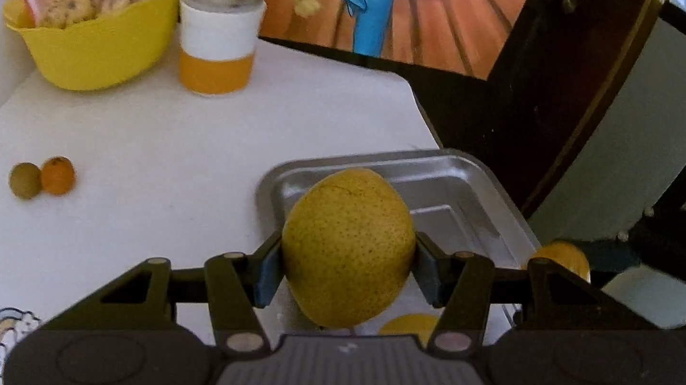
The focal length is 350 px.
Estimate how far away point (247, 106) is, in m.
0.339
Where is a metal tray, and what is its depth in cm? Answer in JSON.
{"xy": [455, 200], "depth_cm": 29.2}
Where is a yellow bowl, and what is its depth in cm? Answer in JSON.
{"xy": [97, 54], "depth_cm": 24.4}
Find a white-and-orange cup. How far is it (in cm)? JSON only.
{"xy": [219, 24], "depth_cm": 28.3}
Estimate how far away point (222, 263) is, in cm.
10.1
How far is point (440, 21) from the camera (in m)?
0.704
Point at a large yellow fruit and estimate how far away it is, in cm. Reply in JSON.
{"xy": [349, 232], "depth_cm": 12.2}
